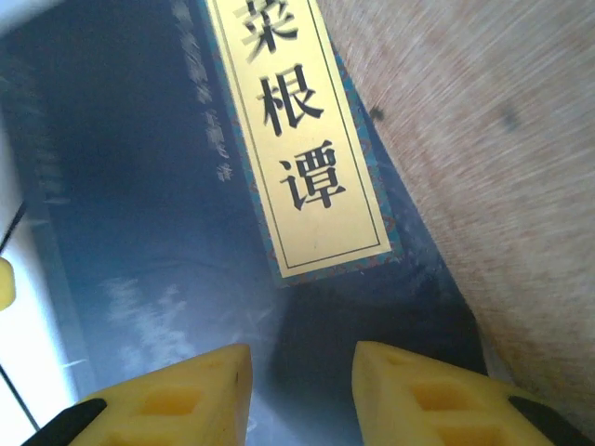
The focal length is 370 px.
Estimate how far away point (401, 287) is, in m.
0.092
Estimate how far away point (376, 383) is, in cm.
7.3
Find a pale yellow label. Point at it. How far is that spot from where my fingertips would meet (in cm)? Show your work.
Where the fingertips would meet: at (305, 362), depth: about 9.3 cm
Pale yellow label: at (314, 186), depth: about 9.9 cm
Ahead = object depth - fingertip depth = 9.9 - 9.3 = 0.6 cm
Right of the fingertips: about 0.3 cm
Down from the fingertips: about -4.5 cm
Total distance = sqrt(ahead^2 + right^2 + down^2) = sqrt(0.6^2 + 0.3^2 + (-4.5)^2) = 4.5 cm
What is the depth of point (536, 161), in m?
0.071
